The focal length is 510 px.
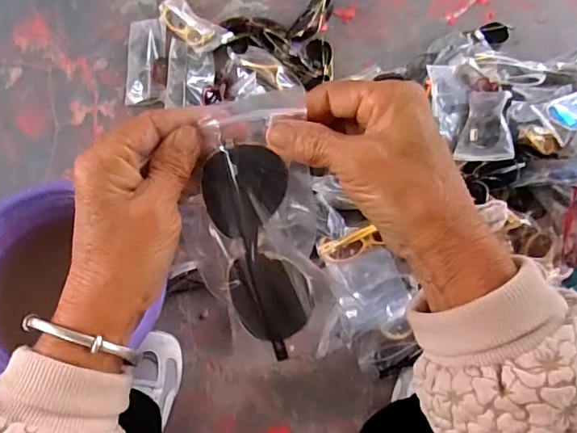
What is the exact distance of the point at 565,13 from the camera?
3.403ft

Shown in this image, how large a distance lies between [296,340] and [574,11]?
0.858 meters

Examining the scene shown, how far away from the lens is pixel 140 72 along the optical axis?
0.949 metres

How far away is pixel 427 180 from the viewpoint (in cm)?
24.2

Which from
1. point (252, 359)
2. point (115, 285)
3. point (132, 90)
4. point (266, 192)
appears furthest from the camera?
point (132, 90)

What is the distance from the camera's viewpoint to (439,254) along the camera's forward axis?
249mm

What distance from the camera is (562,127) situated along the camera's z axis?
2.624ft

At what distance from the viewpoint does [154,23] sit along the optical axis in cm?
98.5

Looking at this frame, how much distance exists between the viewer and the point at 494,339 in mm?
243

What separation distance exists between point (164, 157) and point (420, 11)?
0.922 metres

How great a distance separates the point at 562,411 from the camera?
22.4 centimetres

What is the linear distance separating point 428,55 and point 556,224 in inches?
14.76

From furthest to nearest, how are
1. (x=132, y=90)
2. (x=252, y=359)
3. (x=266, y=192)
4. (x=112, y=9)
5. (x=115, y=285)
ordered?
1. (x=112, y=9)
2. (x=132, y=90)
3. (x=252, y=359)
4. (x=266, y=192)
5. (x=115, y=285)

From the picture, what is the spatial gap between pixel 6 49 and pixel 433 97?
0.819 m

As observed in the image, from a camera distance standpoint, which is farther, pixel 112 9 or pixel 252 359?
pixel 112 9

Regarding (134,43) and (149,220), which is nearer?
(149,220)

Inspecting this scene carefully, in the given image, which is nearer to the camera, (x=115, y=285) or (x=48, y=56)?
(x=115, y=285)

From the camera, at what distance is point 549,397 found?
0.222 m

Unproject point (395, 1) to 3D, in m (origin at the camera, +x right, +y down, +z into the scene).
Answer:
(0.219, -0.441, 1.055)

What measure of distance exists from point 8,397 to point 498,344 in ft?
0.767

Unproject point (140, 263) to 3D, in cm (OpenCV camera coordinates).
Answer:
(-7.4, 2.4, 25.0)

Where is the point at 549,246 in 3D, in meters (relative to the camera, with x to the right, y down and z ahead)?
(0.388, 0.045, 0.778)

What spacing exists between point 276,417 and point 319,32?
2.339 ft
